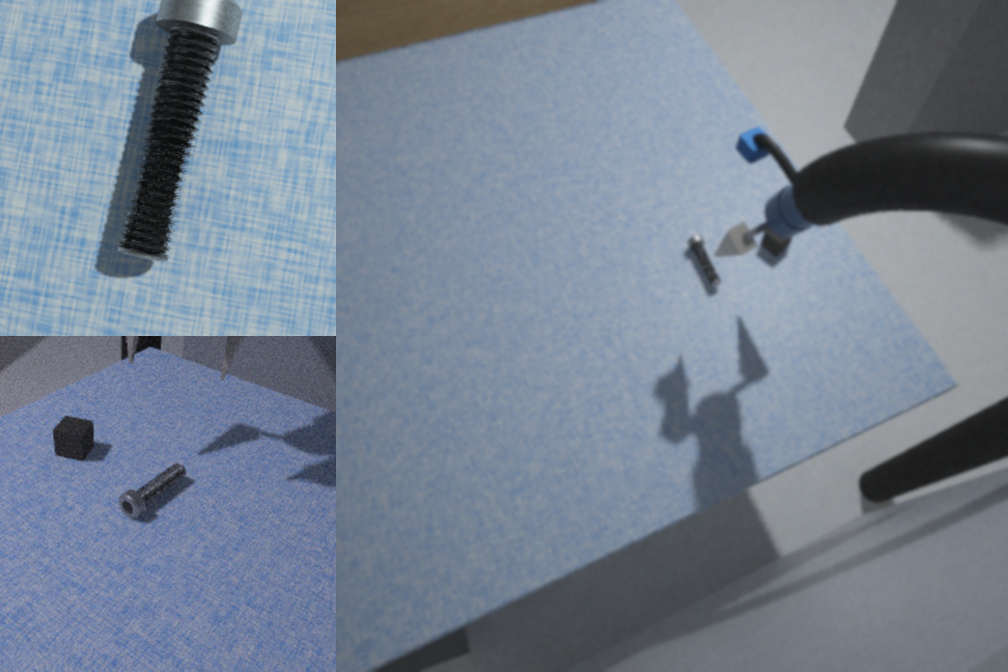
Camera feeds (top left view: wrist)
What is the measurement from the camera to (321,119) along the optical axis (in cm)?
27.2

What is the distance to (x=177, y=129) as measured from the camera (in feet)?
0.833

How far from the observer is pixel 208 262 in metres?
0.274

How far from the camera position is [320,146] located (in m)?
0.272

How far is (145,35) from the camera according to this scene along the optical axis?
0.919 ft

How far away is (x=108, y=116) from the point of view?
0.918 feet
